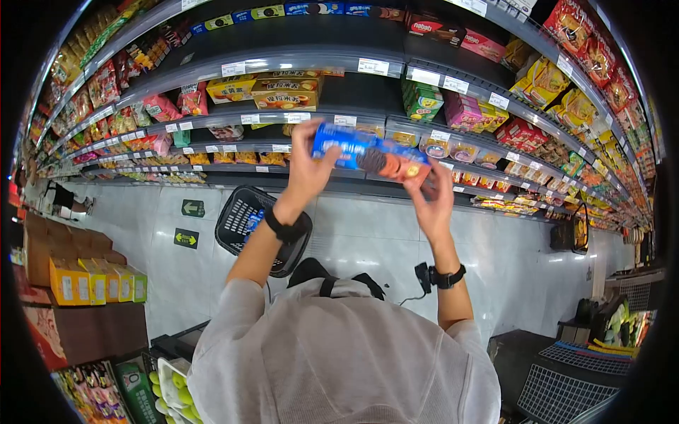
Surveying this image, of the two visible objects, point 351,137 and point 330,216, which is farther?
point 330,216

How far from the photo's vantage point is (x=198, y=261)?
1509 millimetres

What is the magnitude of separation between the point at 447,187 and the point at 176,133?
4.370 feet

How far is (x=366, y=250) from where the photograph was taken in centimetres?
158.7

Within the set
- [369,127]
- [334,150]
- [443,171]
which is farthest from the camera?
[369,127]

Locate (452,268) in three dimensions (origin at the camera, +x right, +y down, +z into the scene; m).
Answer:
(0.226, 0.112, 0.386)

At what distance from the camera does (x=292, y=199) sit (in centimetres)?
37.2

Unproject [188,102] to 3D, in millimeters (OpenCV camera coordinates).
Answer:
(-652, -472, 674)

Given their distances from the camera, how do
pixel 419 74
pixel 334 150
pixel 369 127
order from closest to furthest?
pixel 334 150, pixel 419 74, pixel 369 127

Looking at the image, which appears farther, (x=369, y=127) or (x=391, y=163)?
(x=369, y=127)

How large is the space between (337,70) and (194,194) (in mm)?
1614

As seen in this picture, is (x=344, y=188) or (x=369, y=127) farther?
(x=344, y=188)

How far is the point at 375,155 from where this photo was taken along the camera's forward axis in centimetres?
35.6

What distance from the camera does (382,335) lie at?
26.0cm

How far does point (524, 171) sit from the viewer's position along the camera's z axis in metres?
1.001

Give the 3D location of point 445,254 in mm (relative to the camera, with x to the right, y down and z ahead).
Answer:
(205, 83, 387)

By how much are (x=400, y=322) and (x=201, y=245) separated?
177.6 centimetres

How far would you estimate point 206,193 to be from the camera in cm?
161.6

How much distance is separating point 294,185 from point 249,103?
2.254ft

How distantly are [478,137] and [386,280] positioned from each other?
1.176 metres

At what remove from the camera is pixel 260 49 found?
0.502m

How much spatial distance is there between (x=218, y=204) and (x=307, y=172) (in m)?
1.601

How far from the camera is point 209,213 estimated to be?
5.315ft
